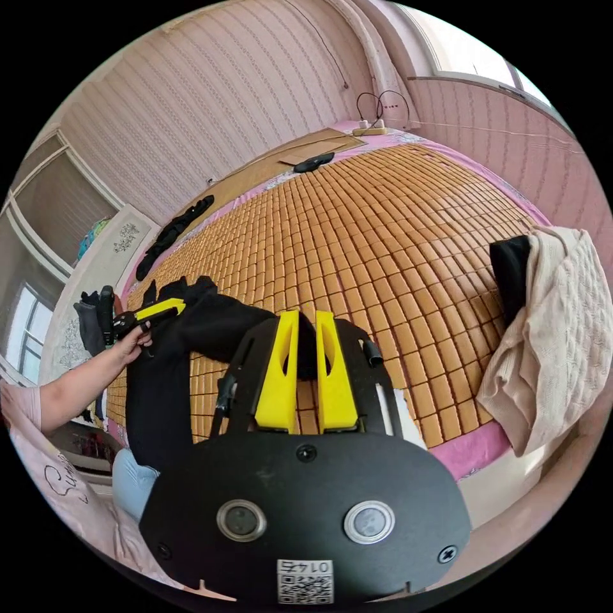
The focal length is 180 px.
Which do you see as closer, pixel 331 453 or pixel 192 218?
pixel 331 453

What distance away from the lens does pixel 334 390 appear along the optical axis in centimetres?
6.8

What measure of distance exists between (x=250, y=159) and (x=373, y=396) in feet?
6.199

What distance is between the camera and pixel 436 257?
223 millimetres

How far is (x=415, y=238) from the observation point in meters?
0.252

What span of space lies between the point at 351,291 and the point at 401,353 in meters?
0.112

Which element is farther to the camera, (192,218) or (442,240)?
(192,218)

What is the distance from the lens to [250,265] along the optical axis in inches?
15.14

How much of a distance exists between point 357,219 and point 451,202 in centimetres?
21.7

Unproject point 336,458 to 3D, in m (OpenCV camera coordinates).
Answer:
(0.008, 0.043, 0.042)

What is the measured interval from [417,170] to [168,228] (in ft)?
4.629

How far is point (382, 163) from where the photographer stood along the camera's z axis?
41.2cm

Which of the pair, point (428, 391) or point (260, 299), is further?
point (260, 299)

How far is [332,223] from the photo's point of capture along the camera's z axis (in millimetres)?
346

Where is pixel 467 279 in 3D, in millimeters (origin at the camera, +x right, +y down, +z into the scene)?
(226, -48, 190)

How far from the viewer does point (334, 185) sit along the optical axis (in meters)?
0.427

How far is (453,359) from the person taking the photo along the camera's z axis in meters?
0.161

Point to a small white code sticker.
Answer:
(305, 580)
